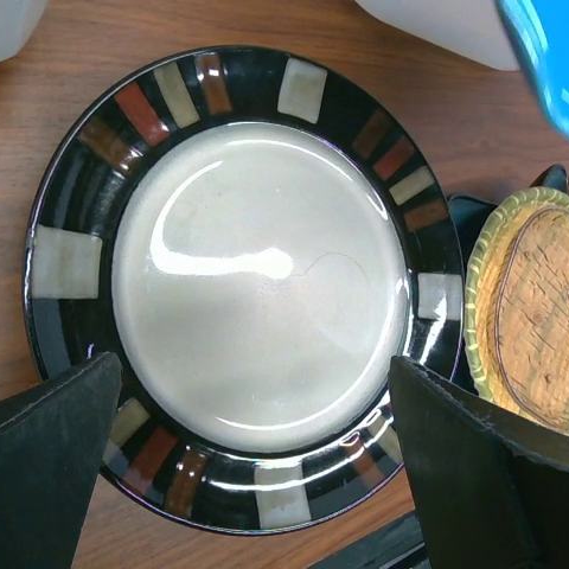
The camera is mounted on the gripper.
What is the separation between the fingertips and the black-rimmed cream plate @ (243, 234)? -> approx 9.0cm
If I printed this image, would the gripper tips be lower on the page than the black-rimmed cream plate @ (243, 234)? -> yes
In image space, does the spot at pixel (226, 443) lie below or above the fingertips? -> below
